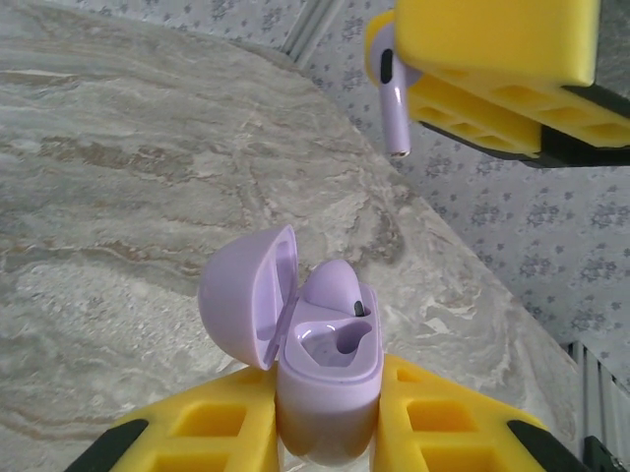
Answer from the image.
Operator: closest to cam between the spot at pixel 17,263 and the spot at pixel 493,236?
Robot: The spot at pixel 17,263
Operator: The spot at pixel 445,281 is further than the spot at pixel 357,340 by how much?
Robot: ~41.0 cm
Operator: ok so the spot at pixel 597,385 and the spot at pixel 322,28, which one is further away from the camera in this shot
Robot: The spot at pixel 322,28
Operator: How far back from the lens is the spot at pixel 615,30?
Robot: ~6.9 cm
Operator: Between the spot at pixel 445,281 and the spot at pixel 17,263, what's the distance?
Robot: ~43.5 cm
Operator: How far apart, point to point, are the spot at pixel 597,385 and the spot at pixel 357,340?
Robot: ~64.5 cm
